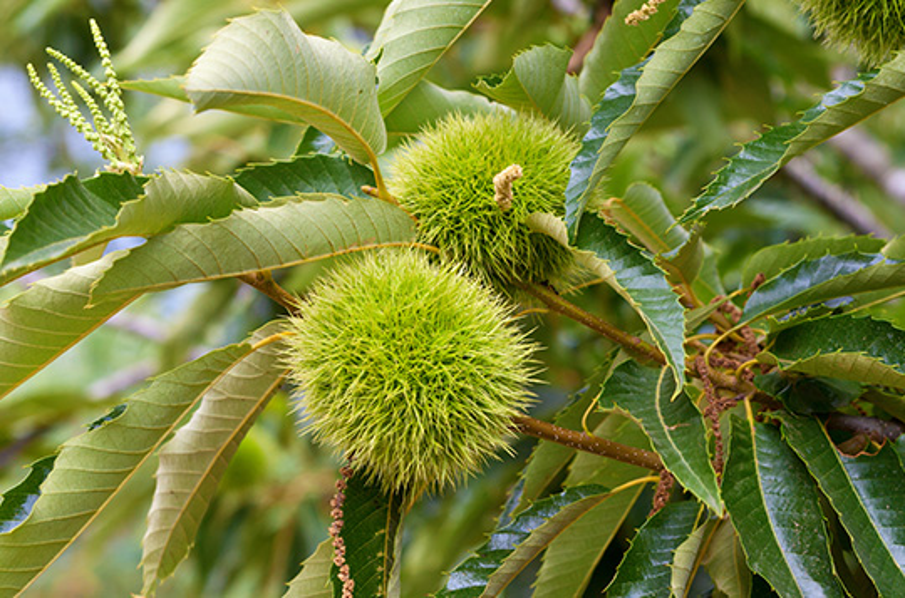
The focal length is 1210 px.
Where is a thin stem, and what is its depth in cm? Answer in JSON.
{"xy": [587, 443], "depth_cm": 37.1}
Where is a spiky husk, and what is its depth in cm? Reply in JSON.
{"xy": [408, 369], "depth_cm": 33.6}
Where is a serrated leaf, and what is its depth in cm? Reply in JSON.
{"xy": [257, 242], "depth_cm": 32.8}
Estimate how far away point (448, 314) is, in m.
0.34
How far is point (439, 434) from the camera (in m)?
0.34
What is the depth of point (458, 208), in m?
0.36
